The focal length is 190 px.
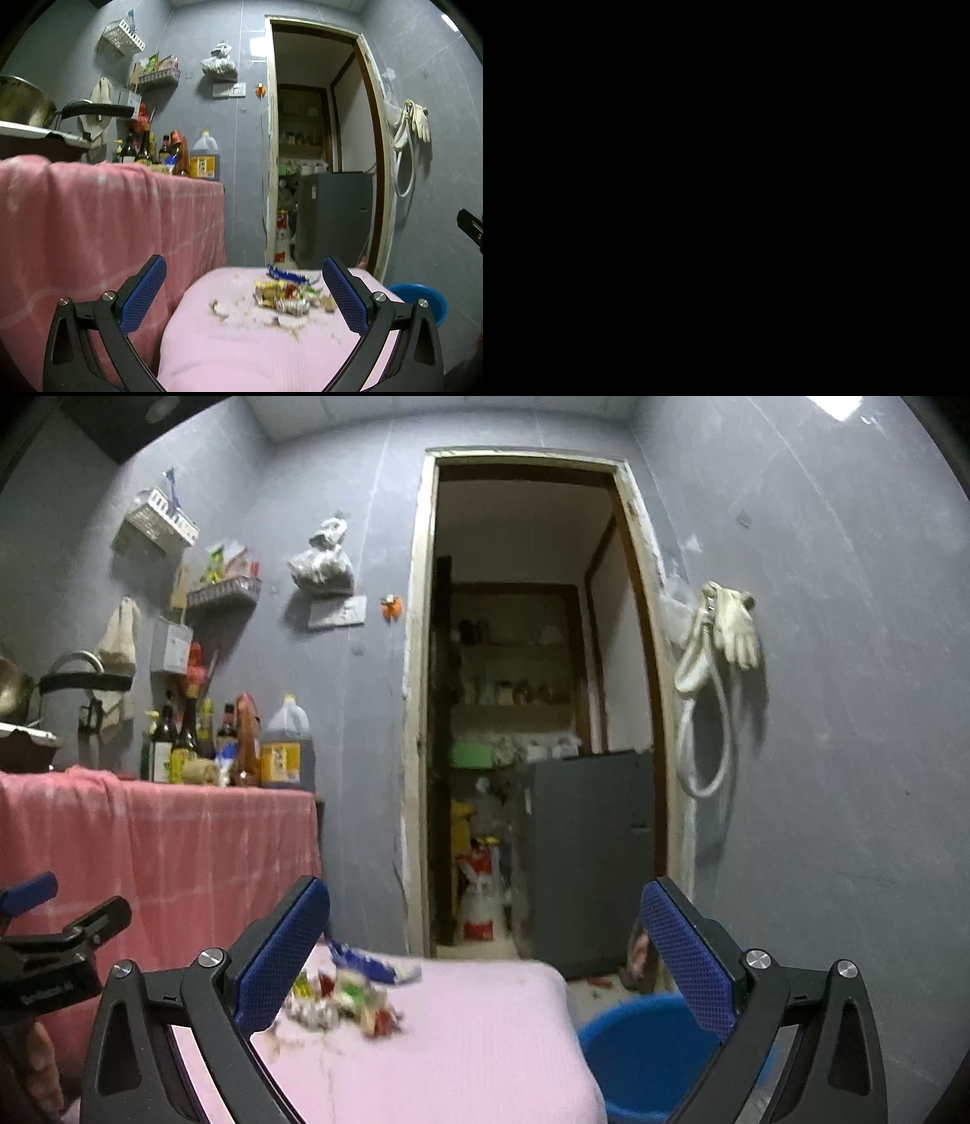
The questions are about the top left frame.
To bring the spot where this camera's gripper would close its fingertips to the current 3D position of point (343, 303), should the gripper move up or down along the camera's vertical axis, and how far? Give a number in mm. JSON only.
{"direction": "down", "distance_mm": 17}

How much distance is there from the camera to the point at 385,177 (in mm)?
853

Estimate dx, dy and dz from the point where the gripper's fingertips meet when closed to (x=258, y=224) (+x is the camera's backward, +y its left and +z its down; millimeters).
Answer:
(-753, -76, 68)

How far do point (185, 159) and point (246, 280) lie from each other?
1.791 ft

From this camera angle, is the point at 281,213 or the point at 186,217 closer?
the point at 186,217

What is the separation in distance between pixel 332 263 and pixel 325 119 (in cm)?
235.6

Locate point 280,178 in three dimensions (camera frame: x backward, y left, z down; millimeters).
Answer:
(-1909, -397, -260)

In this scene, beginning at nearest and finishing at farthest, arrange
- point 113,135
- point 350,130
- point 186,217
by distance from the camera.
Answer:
point 186,217 → point 113,135 → point 350,130

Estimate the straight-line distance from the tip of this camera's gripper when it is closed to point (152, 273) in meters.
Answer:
0.065

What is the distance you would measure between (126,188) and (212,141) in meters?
0.687

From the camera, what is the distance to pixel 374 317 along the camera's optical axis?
0.051 m

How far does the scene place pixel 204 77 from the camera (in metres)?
0.841

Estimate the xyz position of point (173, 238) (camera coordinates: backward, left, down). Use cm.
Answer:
(-32.9, 13.0, 6.5)

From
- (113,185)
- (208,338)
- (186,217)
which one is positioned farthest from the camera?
(186,217)

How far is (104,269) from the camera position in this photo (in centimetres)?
14.6

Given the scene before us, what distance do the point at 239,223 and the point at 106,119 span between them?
0.768 metres

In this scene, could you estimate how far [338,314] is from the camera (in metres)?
0.256

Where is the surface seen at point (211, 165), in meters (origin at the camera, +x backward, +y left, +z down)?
(-0.791, 0.137, -0.166)

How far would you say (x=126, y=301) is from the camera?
0.200 ft

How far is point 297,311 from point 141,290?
279mm

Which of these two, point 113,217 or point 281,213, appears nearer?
point 113,217

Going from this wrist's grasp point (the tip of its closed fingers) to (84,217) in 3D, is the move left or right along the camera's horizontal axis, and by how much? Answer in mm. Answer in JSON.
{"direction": "left", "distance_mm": 145}

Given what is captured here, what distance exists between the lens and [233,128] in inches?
33.67

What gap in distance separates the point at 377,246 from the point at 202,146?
3.758 feet

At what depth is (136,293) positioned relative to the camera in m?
0.069

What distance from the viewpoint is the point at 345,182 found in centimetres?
119.2

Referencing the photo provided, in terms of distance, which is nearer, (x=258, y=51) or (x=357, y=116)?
(x=258, y=51)
